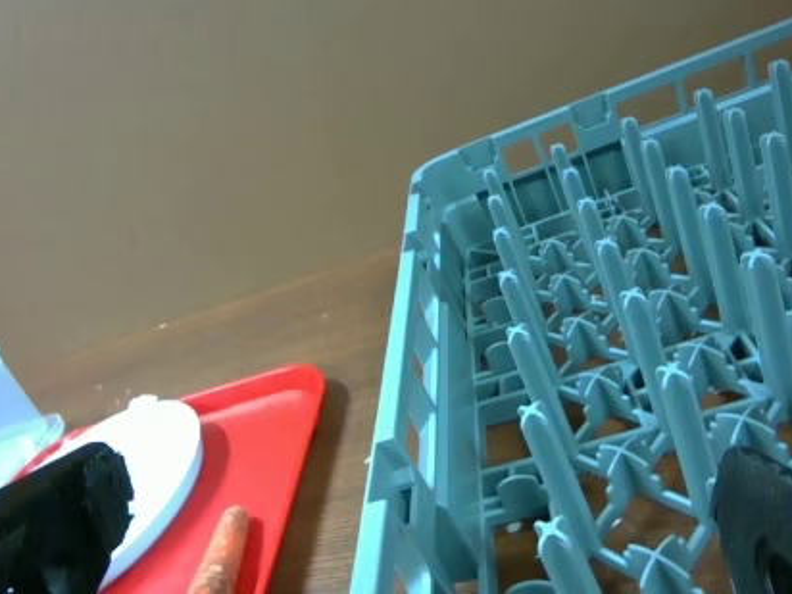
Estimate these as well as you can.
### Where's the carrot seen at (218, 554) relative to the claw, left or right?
left

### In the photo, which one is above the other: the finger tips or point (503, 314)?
point (503, 314)

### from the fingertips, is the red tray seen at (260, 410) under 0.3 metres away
no

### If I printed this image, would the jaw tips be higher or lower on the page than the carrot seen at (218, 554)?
higher

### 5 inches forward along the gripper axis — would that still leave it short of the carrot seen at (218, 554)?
yes

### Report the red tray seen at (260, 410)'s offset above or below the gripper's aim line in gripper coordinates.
down by 0.245 metres

